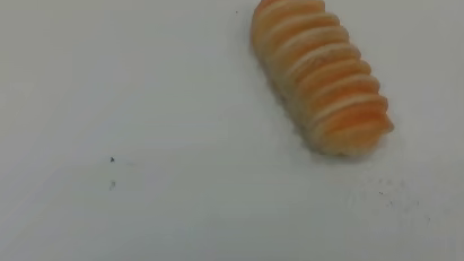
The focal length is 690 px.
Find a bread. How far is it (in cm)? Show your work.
Pixel: (308, 57)
Endpoints: (281, 94), (358, 51)
Apparent span = sqrt((358 - 281)**2 + (94 - 51)**2) = 88 px
True span ~ 5.9 cm
Depth = focal length * true span / apparent span = 690 * 5.9 / 88 = 46.3 cm
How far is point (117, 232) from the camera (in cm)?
48.2
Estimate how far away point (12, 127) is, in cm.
52.8
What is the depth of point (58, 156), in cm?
51.3
